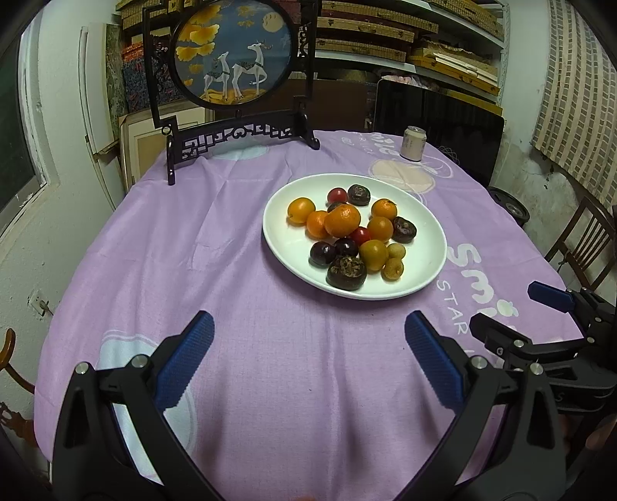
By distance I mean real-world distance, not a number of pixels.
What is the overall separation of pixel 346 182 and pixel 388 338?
0.908ft

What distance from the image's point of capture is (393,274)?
0.27 metres

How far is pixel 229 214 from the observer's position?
362 millimetres

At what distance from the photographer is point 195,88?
1.295ft

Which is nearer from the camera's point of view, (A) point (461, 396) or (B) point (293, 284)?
(A) point (461, 396)

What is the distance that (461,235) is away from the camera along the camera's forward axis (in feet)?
1.16

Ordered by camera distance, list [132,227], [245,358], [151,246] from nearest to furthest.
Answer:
1. [245,358]
2. [151,246]
3. [132,227]

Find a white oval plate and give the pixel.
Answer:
(285, 246)

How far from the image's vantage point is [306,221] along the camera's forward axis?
1.051 feet

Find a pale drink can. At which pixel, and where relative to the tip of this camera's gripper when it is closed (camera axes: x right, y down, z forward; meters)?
(413, 143), offset (0.288, -0.310, 0.428)

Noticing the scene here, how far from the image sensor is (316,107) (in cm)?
112.8

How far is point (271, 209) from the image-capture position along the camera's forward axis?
0.33 meters

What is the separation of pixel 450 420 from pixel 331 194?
1.129ft

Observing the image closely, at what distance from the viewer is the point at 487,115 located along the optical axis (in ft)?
3.40

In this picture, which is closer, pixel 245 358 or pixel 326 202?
pixel 245 358

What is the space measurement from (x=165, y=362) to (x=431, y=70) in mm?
1612

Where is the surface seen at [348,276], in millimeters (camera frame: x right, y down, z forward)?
(43, 34, 248)

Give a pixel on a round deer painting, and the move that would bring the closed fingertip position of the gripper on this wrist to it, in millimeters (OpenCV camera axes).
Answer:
(231, 50), offset (-171, -467, 244)

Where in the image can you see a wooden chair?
(582, 246)

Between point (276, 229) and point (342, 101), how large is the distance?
1120 millimetres

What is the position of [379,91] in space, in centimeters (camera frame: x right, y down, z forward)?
(37.2, -80.2, 101.5)
